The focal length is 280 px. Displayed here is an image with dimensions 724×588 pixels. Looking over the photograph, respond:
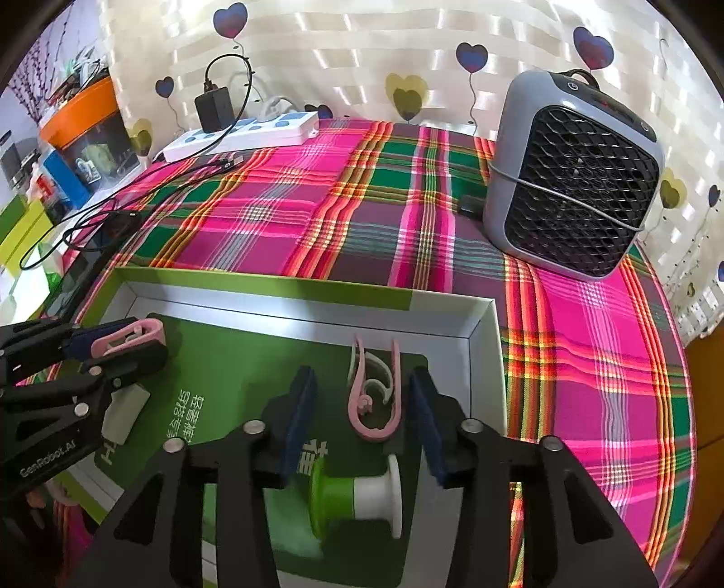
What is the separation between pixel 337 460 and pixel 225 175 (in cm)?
29.6

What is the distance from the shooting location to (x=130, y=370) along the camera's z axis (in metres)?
0.10

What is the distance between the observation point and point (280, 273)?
172 millimetres

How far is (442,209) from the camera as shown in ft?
0.68

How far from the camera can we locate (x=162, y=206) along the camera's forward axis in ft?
0.79

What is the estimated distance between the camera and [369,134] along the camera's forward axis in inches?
12.19

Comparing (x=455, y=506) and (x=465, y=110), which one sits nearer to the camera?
(x=455, y=506)

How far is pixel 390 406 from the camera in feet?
0.38

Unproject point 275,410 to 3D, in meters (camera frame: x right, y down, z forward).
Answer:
(-0.029, 0.036, 0.086)

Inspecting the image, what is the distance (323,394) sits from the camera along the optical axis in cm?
12.5

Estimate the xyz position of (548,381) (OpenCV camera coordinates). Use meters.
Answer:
(0.102, 0.043, 0.122)

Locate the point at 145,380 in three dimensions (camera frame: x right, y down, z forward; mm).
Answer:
(-129, 46, 126)

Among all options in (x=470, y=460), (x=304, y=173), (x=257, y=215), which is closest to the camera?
(x=470, y=460)

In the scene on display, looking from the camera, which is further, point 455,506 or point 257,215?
point 257,215

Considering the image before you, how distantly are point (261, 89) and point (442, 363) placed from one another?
460mm

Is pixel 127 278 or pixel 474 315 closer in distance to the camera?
pixel 474 315

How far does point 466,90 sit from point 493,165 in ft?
0.79

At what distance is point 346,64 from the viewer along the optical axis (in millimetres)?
276

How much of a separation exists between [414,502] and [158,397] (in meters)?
0.14

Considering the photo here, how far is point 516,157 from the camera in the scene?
0.395ft

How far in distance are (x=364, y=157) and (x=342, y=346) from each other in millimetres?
219

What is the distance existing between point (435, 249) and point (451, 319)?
0.225 ft

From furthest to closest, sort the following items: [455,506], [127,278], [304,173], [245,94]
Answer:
[245,94] → [304,173] → [127,278] → [455,506]
